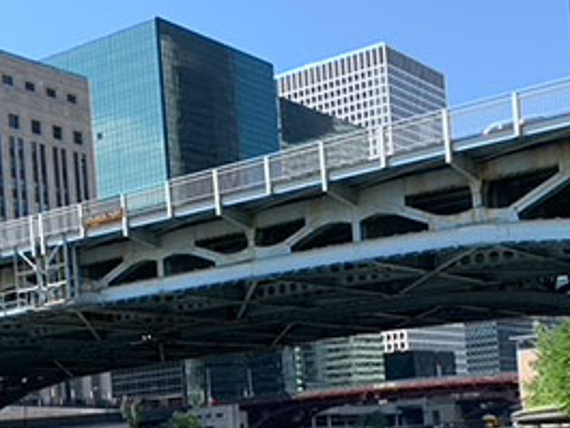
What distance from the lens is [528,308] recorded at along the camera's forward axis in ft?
178

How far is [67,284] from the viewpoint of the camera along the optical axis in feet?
149

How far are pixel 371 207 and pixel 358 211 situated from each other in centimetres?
45

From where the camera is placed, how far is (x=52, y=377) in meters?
72.0

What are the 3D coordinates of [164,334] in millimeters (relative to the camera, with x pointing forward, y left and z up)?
(56726, 5627, -5627)

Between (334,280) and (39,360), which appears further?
(39,360)

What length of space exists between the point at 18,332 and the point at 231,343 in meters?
14.3

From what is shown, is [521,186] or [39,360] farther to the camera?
[39,360]

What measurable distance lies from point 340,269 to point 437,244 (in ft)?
21.4

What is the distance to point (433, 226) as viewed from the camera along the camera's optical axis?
37.5 meters

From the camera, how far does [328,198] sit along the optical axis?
135 ft

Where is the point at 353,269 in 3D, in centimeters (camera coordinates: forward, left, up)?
(4274, -242, -197)

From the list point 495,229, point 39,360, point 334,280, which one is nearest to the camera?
point 495,229

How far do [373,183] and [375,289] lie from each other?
902 cm

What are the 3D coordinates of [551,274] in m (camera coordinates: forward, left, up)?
(44.77, -9.80, -2.22)

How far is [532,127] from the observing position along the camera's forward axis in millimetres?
35221

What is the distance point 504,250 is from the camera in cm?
3844

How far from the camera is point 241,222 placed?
42340mm

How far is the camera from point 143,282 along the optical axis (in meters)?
44.0

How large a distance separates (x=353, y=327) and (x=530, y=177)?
20527 millimetres

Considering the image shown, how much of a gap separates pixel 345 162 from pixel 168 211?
296 inches

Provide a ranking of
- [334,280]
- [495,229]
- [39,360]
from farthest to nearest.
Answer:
1. [39,360]
2. [334,280]
3. [495,229]

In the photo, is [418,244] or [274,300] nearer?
[418,244]
